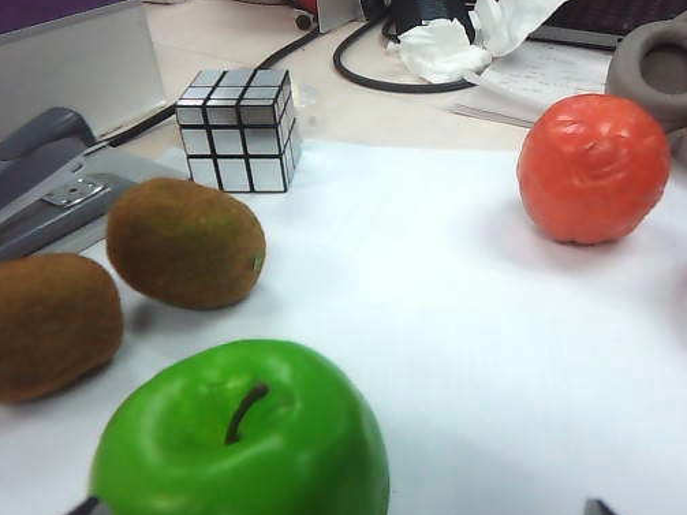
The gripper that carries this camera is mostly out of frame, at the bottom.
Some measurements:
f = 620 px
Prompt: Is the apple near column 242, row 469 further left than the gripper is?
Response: Yes.

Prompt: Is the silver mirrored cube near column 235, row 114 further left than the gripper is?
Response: Yes.

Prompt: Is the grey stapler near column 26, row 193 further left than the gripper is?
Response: Yes.

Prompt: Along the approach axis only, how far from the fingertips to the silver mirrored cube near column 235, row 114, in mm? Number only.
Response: 287

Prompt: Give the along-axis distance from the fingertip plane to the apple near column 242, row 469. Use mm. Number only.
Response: 42

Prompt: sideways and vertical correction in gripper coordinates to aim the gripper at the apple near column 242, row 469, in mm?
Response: left 30, then down 38

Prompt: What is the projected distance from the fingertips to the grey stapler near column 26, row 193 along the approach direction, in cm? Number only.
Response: 23.6

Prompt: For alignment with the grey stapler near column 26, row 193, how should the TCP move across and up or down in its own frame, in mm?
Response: left 190, then down 49

